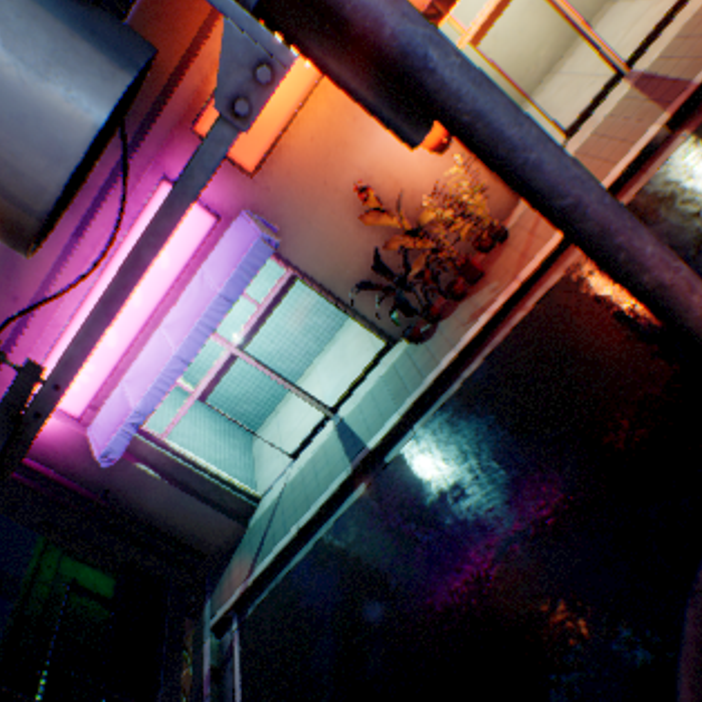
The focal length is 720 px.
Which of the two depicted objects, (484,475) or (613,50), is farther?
(613,50)

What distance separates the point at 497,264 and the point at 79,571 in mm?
29772

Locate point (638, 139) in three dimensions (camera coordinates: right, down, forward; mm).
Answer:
(4030, -2939, 11171)

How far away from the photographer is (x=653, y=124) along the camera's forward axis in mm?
11084

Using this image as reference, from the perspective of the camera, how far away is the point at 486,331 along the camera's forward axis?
38.0ft

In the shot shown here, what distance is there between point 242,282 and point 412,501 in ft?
14.6

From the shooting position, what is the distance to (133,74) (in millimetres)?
2105

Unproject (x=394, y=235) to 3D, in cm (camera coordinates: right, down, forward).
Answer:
(68, -192, 1284)

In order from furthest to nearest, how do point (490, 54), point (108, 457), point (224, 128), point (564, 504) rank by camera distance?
point (490, 54), point (108, 457), point (564, 504), point (224, 128)

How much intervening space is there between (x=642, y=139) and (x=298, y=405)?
831cm

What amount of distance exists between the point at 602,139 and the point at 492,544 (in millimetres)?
6826

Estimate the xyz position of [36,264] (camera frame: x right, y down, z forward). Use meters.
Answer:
(-5.27, -1.41, 11.64)

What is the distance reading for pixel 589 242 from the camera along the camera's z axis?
8.94 ft

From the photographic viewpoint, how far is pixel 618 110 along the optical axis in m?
12.2

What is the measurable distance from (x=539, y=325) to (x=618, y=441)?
114 inches

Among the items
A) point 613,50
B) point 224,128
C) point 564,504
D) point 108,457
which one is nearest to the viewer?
point 224,128

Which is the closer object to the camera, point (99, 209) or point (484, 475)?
point (484, 475)

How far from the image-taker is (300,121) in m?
11.9

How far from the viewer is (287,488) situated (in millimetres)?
13811

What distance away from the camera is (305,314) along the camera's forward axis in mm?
16318

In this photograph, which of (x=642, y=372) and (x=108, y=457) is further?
(x=108, y=457)

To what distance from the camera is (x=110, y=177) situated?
448 inches

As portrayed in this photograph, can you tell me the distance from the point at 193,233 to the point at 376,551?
5975 mm
